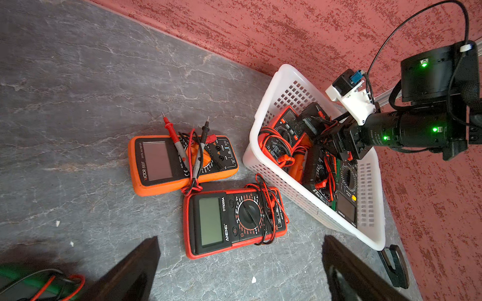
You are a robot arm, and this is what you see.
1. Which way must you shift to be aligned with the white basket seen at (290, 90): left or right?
Right
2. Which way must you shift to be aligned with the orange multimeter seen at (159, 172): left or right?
Left
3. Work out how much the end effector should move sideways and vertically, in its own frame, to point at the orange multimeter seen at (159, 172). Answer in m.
Left 0.110 m; down 0.045 m
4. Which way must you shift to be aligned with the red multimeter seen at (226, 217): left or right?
Left
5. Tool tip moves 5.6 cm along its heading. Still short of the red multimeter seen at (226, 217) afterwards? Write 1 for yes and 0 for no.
1
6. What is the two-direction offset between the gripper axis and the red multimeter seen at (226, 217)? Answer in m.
Left 0.020 m; down 0.127 m
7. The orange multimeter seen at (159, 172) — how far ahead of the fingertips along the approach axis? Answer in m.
0.133 m
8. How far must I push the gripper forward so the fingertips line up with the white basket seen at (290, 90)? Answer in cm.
37.8 cm
